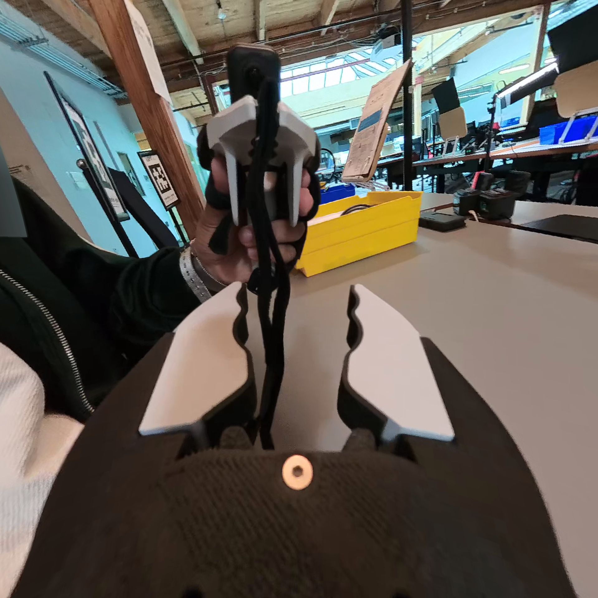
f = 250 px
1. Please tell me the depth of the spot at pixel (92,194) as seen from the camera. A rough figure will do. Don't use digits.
three hundred sixty-eight centimetres
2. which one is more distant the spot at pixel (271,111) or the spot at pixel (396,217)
the spot at pixel (396,217)
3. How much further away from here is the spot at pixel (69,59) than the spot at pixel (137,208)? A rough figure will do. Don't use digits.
two hundred forty centimetres
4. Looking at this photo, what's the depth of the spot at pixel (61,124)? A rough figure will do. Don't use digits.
three hundred thirty-one centimetres
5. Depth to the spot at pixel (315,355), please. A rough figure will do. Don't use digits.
thirty centimetres
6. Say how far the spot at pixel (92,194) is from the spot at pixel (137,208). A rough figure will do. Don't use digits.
three hundred seventy-six centimetres
